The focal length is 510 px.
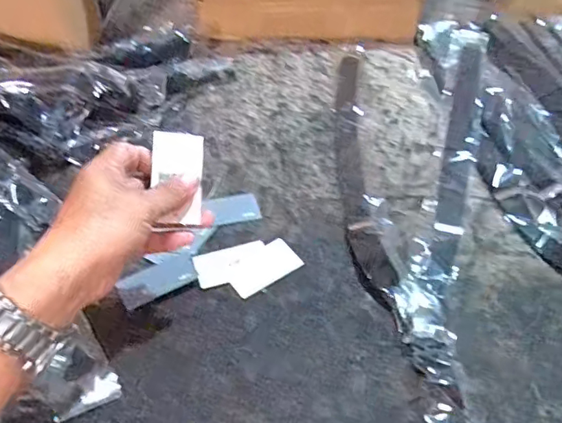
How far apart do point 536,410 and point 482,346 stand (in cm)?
6.3

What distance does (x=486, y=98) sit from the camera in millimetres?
648

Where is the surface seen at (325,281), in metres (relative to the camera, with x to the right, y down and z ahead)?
(0.043, 0.067, 0.486)

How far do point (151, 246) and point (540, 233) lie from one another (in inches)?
15.41

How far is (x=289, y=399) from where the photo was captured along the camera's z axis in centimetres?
40.6

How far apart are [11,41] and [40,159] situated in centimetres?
20.0

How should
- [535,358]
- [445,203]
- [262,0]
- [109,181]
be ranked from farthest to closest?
[262,0] > [445,203] > [535,358] > [109,181]

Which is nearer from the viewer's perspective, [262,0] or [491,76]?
[491,76]

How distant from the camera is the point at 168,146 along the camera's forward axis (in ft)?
1.315

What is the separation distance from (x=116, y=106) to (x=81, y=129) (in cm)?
5.1

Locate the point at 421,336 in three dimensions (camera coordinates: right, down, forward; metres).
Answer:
(0.121, 0.108, 0.438)

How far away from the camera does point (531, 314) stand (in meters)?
0.467

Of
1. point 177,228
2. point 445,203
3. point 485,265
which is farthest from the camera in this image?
point 445,203

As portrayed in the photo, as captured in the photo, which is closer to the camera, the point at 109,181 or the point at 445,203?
the point at 109,181

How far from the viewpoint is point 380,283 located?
48.2 cm

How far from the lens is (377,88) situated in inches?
27.85

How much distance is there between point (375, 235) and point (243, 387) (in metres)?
0.197

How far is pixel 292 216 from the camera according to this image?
0.541 metres

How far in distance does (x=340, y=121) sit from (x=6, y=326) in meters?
0.475

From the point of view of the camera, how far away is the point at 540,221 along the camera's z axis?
53.5 centimetres

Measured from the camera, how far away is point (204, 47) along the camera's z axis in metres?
0.747

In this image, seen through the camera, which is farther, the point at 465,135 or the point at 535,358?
the point at 465,135

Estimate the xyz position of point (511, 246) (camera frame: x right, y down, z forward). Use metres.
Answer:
(0.237, 0.036, 0.520)
